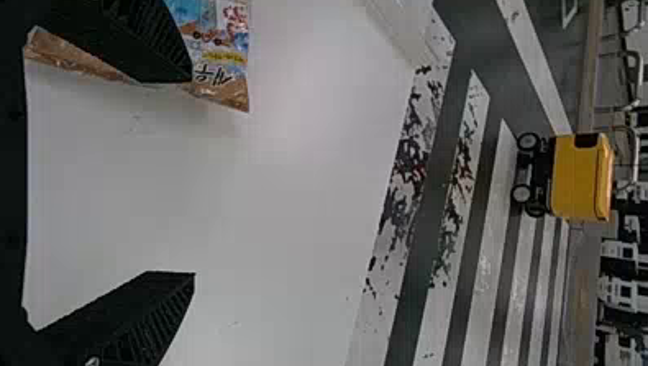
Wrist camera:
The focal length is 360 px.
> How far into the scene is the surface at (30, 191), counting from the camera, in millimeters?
Around 262 mm
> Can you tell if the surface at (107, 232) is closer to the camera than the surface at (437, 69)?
Yes
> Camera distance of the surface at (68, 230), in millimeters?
Around 280 mm
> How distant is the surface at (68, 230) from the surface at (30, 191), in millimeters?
Around 39 mm
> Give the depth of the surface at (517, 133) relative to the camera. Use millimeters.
Around 3466 mm
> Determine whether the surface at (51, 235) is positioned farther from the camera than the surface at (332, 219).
No
